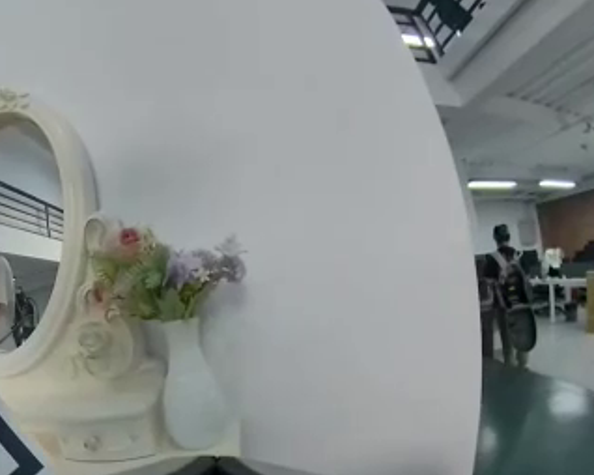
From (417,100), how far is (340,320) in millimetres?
539

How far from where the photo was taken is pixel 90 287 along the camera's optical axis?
0.413 metres

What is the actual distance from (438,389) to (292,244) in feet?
1.429

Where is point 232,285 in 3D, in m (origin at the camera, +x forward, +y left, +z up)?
(0.500, 0.115, -0.085)

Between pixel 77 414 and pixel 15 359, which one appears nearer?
pixel 77 414

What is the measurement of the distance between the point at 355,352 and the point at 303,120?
18.34 inches

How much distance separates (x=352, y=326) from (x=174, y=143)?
0.492 meters

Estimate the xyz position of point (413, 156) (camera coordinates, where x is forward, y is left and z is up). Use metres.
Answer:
(0.632, -0.252, 0.178)

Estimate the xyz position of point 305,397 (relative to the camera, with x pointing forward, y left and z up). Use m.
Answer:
(0.483, -0.028, -0.296)

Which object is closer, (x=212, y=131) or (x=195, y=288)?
(x=195, y=288)

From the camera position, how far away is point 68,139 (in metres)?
0.462

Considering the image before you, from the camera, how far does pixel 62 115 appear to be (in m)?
0.487

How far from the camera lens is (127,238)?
31.2cm

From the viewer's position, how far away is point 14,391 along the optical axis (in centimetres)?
33.3

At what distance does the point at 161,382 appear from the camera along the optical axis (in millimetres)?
411

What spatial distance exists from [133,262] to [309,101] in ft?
1.573

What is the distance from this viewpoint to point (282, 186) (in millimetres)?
551

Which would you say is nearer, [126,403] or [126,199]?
[126,403]

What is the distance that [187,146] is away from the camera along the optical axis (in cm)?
53.0

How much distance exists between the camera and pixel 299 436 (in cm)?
46.5

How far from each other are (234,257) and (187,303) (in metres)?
0.094
